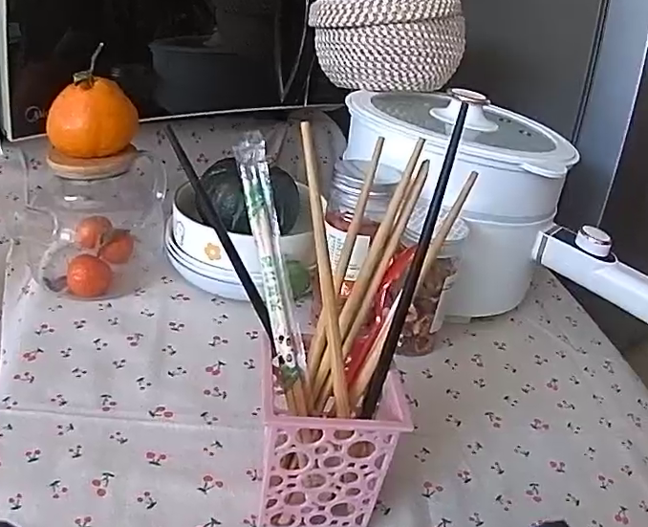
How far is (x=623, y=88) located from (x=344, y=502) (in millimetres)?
610

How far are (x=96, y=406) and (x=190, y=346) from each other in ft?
0.335

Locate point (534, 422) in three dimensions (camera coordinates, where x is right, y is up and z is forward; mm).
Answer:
(177, -125, 452)

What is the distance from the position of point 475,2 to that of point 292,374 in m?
0.685

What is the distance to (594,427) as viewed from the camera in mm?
457

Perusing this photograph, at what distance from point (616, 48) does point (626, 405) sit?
436mm

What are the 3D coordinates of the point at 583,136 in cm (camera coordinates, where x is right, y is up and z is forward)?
(33.8, 17.5, 70.7)

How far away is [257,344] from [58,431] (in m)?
0.184

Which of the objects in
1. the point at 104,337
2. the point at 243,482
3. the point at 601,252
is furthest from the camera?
the point at 601,252

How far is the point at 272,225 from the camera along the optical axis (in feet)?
1.057

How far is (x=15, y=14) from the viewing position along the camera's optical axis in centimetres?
47.6

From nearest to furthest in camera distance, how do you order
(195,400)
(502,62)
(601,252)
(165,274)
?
(195,400) < (601,252) < (165,274) < (502,62)

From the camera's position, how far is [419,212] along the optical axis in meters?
0.486

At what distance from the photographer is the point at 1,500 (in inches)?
11.99

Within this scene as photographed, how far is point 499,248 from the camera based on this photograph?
51.8 cm

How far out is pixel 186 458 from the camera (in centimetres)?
36.6

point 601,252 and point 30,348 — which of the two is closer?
point 30,348

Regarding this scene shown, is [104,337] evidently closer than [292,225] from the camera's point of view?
Yes

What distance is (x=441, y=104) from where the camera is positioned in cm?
61.2

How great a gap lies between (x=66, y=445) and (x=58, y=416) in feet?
0.098

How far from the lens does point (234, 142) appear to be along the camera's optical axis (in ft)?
2.475

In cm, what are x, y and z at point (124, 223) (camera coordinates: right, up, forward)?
(-18.9, 4.2, 54.2)

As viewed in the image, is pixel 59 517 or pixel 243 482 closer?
pixel 59 517
